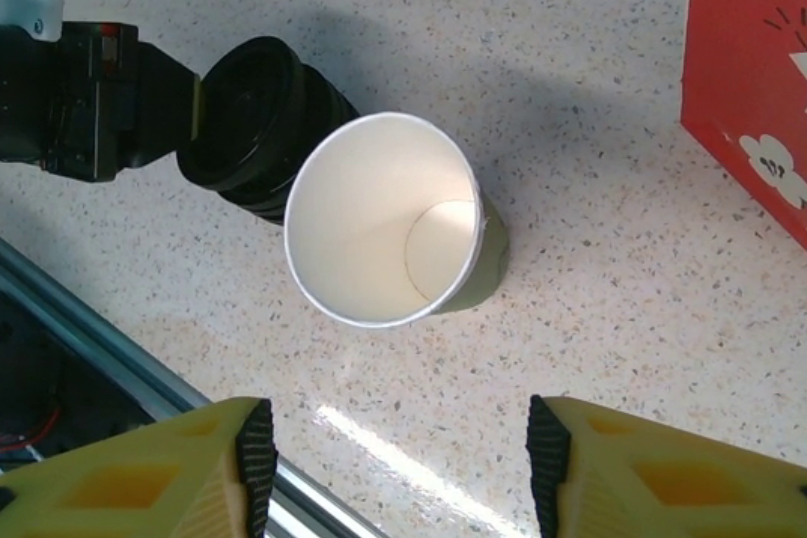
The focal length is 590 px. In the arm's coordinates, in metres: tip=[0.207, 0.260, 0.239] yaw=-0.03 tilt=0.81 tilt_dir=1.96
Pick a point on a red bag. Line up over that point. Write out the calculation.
Red bag: pixel (777, 35)
Spot straight below the gripper: (580, 383)
Gap right in the image ≈ 0.079 m
Gap up in the image ≈ 0.097 m
Image right, in the arm's axes = (cos(yaw), sin(yaw)) = (cos(-0.03), sin(-0.03)) = (1.000, -0.030)
Image up, in the arm's axes = (-sin(yaw), cos(yaw)) = (0.030, 1.000)
Move = gap right * image right + gap up * image up = 0.079 * (1.000, -0.030) + 0.097 * (0.030, 1.000) = (0.082, 0.095) m
Target = tip + move = (0.207, 0.260) + (0.082, 0.095) = (0.289, 0.355) m
Distance to move = sqrt(0.082^2 + 0.095^2) = 0.125 m
Lined up before the move (within 0.02 m)? 0.125 >= 0.02, so no
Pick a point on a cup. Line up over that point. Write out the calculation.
Cup: pixel (396, 238)
Spot straight below the gripper: (580, 383)
Gap right in the image ≈ -0.092 m
Gap up in the image ≈ 0.080 m
Image right, in the arm's axes = (cos(yaw), sin(yaw)) = (cos(-0.03), sin(-0.03)) = (1.000, -0.030)
Image up, in the arm's axes = (-sin(yaw), cos(yaw)) = (0.030, 1.000)
Move = gap right * image right + gap up * image up = -0.092 * (1.000, -0.030) + 0.080 * (0.030, 1.000) = (-0.090, 0.083) m
Target = tip + move = (0.207, 0.260) + (-0.090, 0.083) = (0.117, 0.343) m
Distance to move = sqrt((-0.090)^2 + 0.083^2) = 0.122 m
Lined up before the move (within 0.02 m)? 0.122 >= 0.02, so no
